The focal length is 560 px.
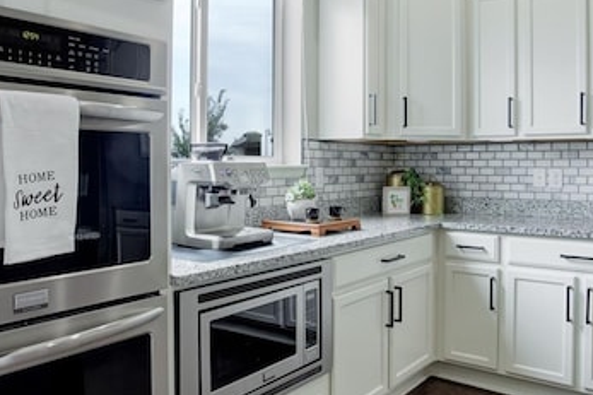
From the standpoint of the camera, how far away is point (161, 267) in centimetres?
161

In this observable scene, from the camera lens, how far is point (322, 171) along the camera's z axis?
340 cm

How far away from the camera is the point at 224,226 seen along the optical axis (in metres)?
2.29

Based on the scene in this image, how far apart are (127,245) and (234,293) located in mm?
493

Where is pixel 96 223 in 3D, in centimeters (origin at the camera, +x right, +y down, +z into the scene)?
(-50, 6, 145)

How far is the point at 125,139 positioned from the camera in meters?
1.49

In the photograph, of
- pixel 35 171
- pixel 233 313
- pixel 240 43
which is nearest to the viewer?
pixel 35 171

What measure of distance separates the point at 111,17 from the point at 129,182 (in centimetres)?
44

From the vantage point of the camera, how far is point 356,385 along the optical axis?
255cm

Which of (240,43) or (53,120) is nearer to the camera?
(53,120)

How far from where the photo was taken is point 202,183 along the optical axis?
219cm

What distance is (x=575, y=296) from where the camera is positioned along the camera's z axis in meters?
2.78

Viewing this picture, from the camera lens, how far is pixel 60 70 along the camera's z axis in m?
1.35

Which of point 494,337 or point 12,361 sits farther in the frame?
point 494,337

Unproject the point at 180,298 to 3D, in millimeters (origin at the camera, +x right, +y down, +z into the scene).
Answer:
(-343, 297, 1707)

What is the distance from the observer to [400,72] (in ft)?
11.0

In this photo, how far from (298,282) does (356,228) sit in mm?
771

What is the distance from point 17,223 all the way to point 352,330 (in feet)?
5.31

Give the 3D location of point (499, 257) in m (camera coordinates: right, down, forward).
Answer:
(1.08, 0.32, 2.99)

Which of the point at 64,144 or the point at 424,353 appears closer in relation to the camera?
the point at 64,144

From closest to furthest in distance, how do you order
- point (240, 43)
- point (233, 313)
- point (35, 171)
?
point (35, 171) → point (233, 313) → point (240, 43)

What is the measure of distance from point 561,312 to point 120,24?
2.46 meters

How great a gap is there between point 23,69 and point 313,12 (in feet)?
7.59
